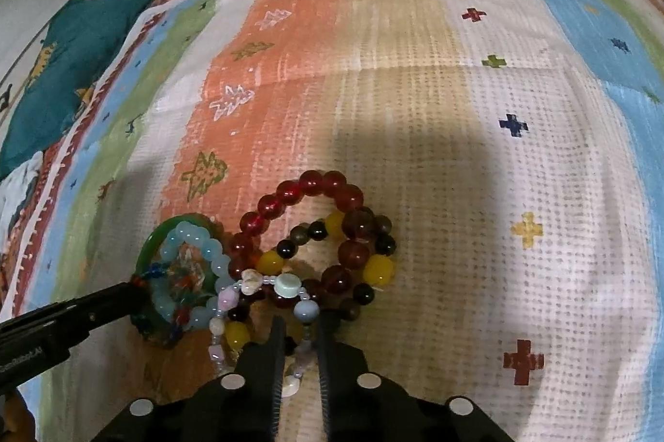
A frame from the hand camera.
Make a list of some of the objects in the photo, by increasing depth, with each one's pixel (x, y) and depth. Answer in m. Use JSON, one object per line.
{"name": "red bead bracelet", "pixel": [347, 197], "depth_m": 0.131}
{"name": "pastel bead bracelet", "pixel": [222, 323], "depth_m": 0.137}
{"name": "light blue bead bracelet", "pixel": [199, 237], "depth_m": 0.158}

